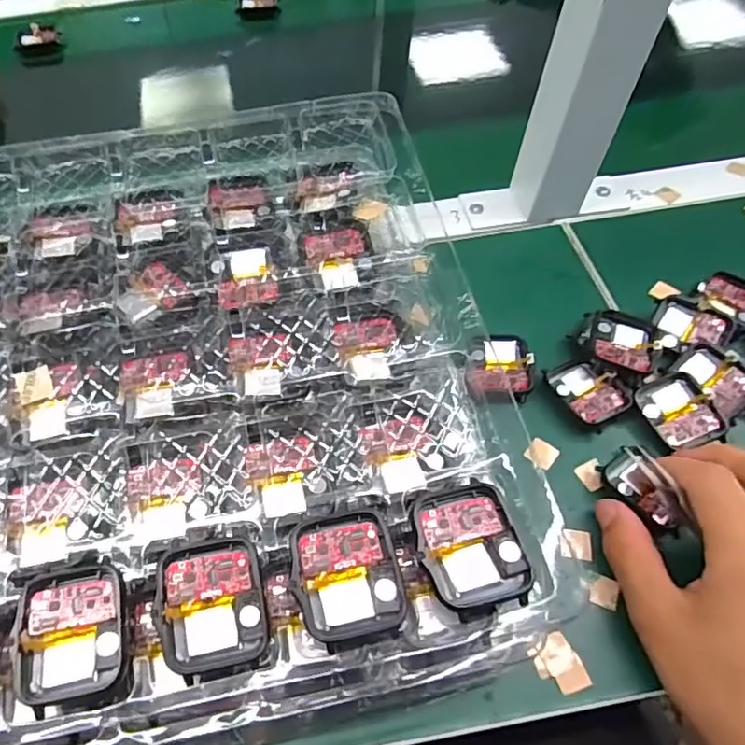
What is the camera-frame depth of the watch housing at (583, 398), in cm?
32.7
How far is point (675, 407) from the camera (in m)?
0.310
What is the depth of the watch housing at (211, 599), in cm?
20.3
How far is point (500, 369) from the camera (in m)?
0.335
